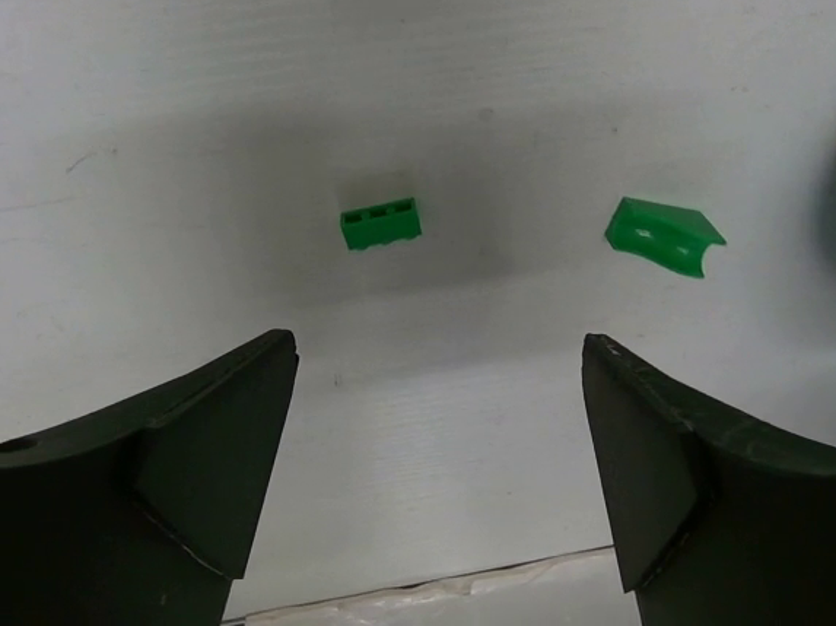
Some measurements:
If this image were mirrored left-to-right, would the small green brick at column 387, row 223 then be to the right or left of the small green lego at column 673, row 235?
right
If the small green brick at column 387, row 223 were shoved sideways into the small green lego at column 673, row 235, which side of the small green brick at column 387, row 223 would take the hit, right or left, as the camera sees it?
right
